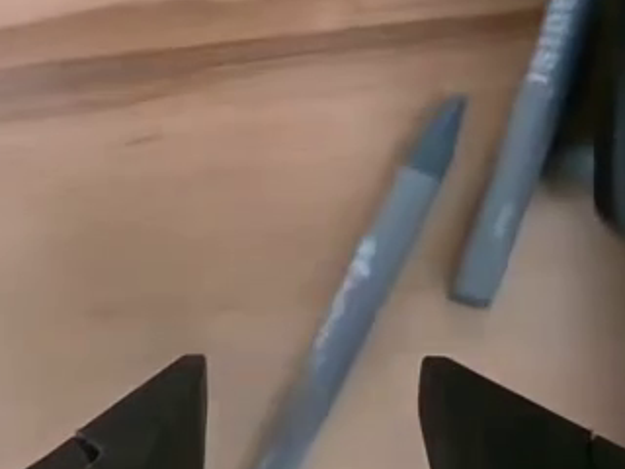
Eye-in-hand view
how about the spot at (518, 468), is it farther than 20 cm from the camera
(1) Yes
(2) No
2
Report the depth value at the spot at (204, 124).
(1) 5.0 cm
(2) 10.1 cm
2
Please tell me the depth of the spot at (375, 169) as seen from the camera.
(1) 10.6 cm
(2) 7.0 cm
1
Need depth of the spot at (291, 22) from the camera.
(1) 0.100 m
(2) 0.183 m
1
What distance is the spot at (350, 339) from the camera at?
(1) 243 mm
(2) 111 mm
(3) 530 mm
2
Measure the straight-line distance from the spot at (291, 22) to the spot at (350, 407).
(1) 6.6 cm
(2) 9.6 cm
1
